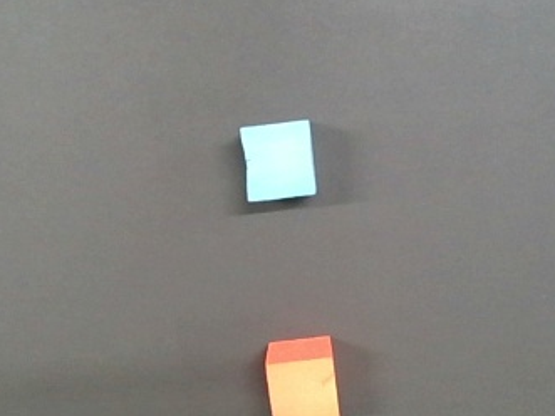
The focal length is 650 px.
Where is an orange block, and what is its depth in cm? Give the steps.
Pixel: (300, 368)
Edge pixels: (269, 386), (334, 379)
Apparent size = √((334 − 269)² + (386 − 379)²) = 65 px
True size ≈ 5.9 cm
Distance from the camera = focal length × true size ÷ apparent size = 650 × 5.9 ÷ 65 = 59.0 cm
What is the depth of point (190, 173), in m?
0.613
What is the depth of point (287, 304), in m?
0.633
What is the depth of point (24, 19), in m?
0.592
